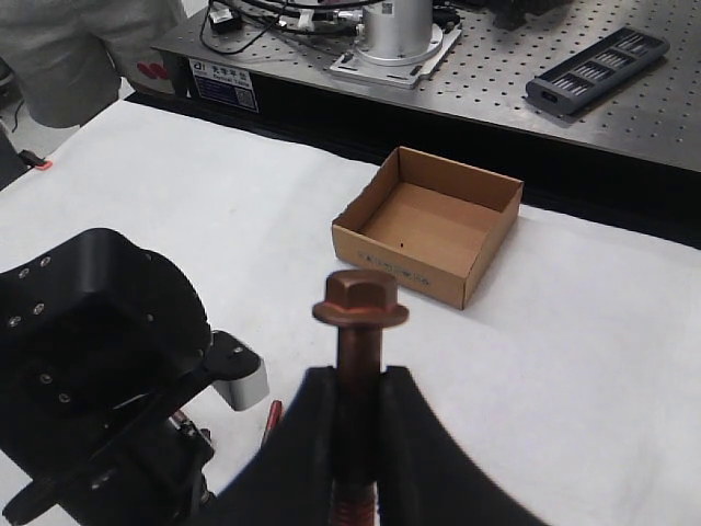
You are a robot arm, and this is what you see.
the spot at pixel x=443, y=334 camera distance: 50.7 centimeters.
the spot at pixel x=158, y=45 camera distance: 84.1 centimeters.
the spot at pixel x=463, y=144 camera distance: 66.6 centimeters.
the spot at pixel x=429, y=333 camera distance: 50.9 centimeters.
